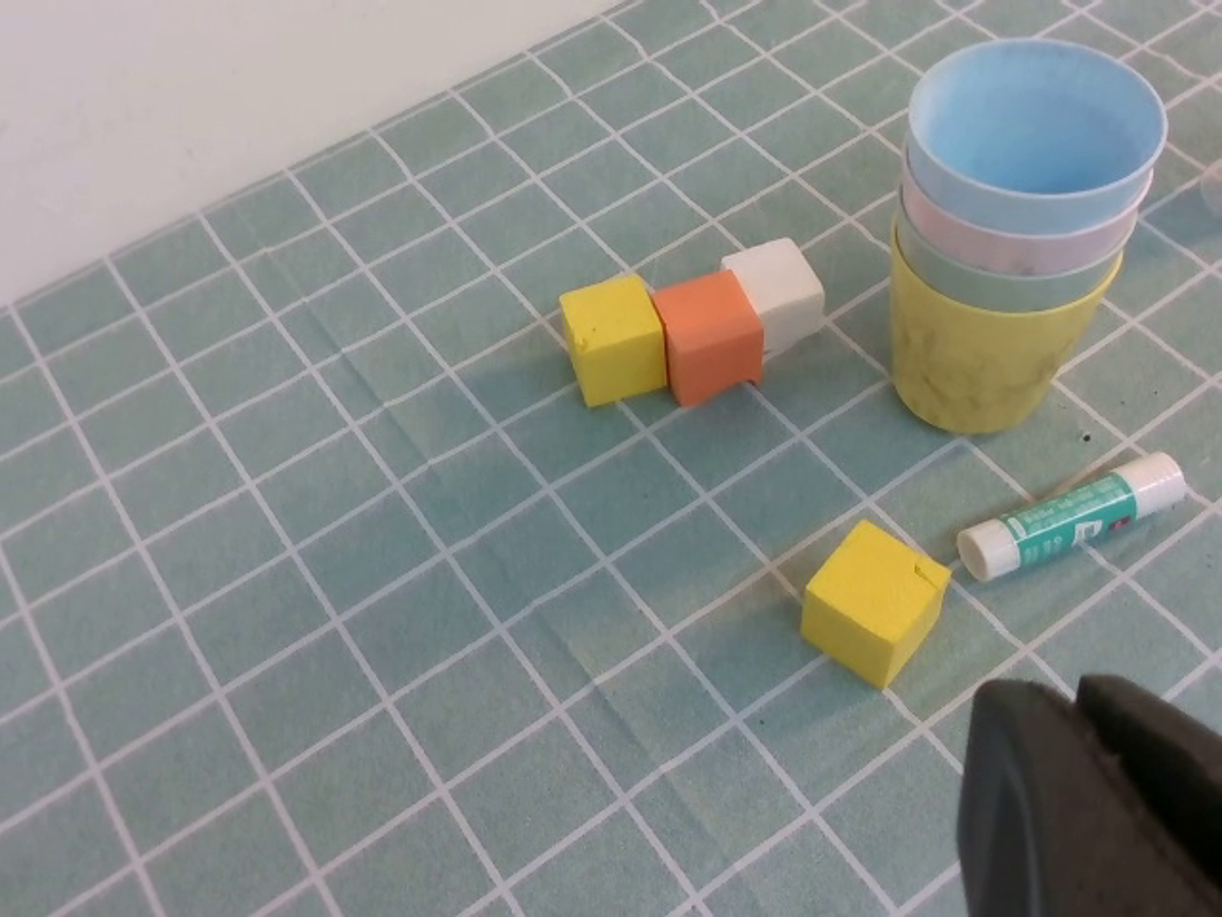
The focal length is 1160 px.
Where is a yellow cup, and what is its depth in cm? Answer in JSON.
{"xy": [974, 371], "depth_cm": 42.2}
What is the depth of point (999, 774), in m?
0.104
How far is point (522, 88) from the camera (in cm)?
61.0
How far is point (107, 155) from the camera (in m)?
0.530
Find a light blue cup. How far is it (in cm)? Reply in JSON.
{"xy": [1037, 134], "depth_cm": 40.8}
